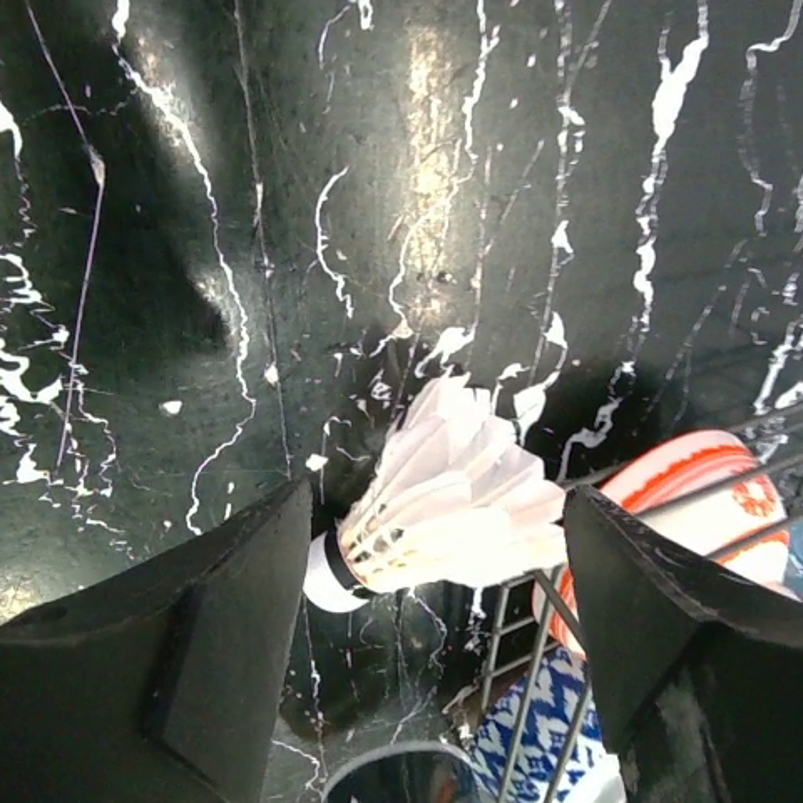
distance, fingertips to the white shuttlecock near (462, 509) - 1.0 inches
